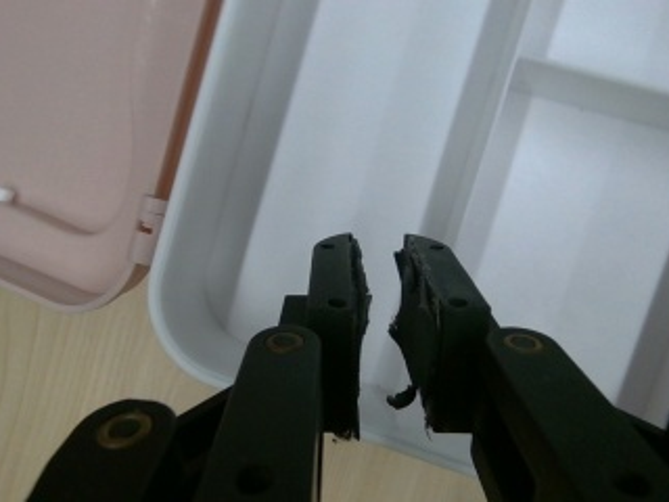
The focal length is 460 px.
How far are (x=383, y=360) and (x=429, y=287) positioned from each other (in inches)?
2.85

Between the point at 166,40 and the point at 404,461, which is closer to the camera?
the point at 166,40

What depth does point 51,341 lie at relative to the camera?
279 mm

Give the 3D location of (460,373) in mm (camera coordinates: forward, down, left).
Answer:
(76, 21, -21)

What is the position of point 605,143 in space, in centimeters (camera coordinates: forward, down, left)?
(13.5, -3.2, -8.2)

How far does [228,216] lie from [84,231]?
59 millimetres

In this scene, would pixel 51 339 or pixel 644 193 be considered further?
pixel 51 339

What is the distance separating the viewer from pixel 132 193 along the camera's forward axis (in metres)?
0.16

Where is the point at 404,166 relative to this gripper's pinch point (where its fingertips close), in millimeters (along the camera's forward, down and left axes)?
(31, -34, -11)

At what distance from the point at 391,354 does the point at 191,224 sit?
0.247ft

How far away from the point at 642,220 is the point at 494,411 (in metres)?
0.10

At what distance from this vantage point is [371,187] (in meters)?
0.15

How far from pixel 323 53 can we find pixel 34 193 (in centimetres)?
12.6

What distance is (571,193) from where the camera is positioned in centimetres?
13.7

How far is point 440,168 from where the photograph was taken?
14.3 centimetres

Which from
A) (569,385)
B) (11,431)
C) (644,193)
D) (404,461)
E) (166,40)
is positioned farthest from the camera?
(11,431)

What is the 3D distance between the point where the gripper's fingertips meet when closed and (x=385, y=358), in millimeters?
45

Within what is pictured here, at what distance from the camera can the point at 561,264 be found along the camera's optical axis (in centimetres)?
13.9

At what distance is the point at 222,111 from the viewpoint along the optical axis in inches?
5.29

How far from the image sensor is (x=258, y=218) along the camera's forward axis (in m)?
0.15

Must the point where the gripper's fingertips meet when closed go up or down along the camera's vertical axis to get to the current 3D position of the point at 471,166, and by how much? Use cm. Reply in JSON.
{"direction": "up", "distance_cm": 3.4}

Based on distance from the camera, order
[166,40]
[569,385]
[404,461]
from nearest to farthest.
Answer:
[569,385] → [166,40] → [404,461]

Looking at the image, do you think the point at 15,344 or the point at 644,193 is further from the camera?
the point at 15,344

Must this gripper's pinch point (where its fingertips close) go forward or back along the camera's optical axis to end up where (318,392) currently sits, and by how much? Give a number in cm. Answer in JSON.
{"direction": "back", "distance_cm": 4.9}

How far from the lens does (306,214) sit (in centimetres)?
14.9

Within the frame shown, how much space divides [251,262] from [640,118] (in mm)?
126

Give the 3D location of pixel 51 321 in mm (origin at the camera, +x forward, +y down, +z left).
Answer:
(279, 43, 174)
